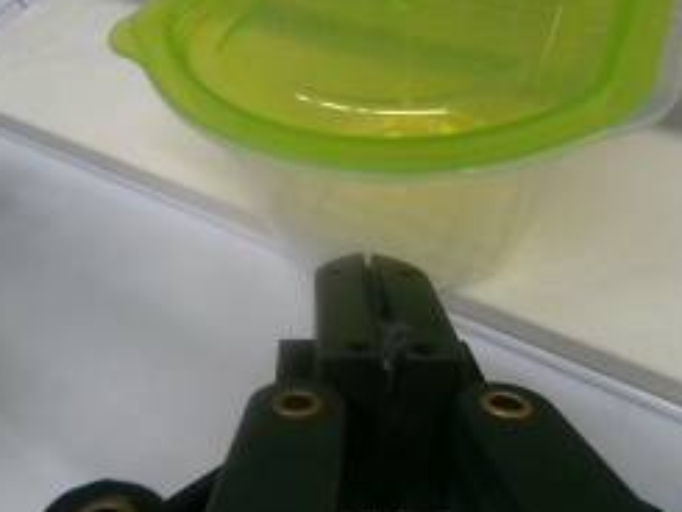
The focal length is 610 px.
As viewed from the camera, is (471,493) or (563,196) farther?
(563,196)

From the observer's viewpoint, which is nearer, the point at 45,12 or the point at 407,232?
the point at 407,232

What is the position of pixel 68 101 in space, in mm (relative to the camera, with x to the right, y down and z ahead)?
(-100, -57, 218)

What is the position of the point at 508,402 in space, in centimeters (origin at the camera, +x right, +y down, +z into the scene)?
(2.1, 1.9, 7.7)

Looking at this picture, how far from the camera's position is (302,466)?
2.48 inches

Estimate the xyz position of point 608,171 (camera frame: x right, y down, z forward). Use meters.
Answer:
(0.075, -0.024, 0.176)

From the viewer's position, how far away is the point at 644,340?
14.4cm

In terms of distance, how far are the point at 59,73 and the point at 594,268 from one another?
20.1 cm

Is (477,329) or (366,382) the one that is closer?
(366,382)

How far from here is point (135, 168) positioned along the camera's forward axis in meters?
0.197

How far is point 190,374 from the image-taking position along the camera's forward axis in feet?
0.532

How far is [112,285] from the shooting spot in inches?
7.20

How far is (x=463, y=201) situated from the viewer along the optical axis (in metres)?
0.169

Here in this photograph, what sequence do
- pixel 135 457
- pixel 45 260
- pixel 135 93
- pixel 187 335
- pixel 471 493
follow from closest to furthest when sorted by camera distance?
pixel 471 493, pixel 135 457, pixel 187 335, pixel 45 260, pixel 135 93

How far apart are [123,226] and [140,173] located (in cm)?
1.8

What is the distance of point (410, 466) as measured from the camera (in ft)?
0.266

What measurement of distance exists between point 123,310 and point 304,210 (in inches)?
2.43

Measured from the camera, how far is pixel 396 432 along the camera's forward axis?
80mm

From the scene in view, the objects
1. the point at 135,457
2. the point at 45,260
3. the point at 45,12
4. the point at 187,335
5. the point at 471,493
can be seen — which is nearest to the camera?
the point at 471,493

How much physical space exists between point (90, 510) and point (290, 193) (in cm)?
12.7

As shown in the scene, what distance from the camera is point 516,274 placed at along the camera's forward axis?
0.158 m

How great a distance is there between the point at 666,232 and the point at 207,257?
129mm

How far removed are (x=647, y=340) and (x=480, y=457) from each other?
9.4cm
